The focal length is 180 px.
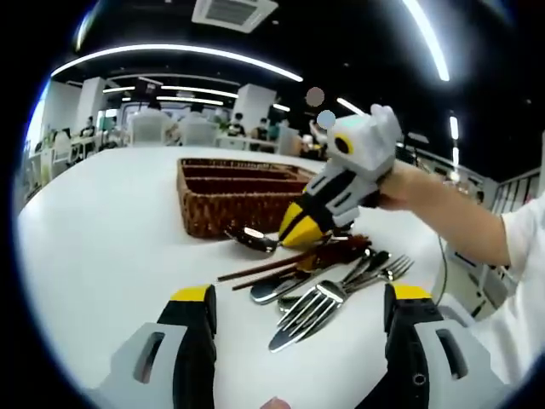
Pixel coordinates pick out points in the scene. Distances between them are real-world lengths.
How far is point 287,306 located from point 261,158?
0.869 metres

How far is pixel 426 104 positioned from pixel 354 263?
12.975 feet

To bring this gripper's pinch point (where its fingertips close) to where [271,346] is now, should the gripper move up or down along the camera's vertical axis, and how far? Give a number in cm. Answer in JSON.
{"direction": "down", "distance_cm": 3.9}

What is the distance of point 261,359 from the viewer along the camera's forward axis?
3.29 inches

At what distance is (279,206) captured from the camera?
0.239m

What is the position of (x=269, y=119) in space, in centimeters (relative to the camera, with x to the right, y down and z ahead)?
(-49.4, -196.1, 354.9)

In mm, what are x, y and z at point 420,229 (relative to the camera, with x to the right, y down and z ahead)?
(358, 54, 412)

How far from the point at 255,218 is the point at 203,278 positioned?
0.106 metres

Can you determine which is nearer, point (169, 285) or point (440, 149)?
point (169, 285)

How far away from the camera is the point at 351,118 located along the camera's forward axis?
17.6 cm

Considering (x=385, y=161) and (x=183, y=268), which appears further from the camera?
(x=385, y=161)

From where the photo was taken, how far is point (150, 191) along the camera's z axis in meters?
0.257

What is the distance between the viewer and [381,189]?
0.210m

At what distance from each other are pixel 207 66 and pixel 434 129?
5.278m

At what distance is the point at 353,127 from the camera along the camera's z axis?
0.167 m

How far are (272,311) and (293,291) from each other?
0.031 m

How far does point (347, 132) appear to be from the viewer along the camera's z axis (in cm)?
17.2

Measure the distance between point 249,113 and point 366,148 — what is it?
13.352 feet

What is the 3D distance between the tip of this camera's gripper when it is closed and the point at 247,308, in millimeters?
40

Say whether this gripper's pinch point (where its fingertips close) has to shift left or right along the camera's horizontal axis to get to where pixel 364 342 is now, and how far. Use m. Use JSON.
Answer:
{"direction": "right", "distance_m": 0.058}

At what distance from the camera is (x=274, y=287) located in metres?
0.146

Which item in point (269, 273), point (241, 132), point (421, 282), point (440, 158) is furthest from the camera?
point (440, 158)

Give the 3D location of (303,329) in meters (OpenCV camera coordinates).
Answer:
(0.008, 0.086, 0.110)

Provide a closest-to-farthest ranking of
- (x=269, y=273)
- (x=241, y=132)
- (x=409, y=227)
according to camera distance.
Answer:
1. (x=269, y=273)
2. (x=409, y=227)
3. (x=241, y=132)

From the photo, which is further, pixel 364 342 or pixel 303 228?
pixel 303 228

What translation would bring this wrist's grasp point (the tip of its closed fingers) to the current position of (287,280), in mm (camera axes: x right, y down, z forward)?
(-2, 14, 33)

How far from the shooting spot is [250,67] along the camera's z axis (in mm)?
2928
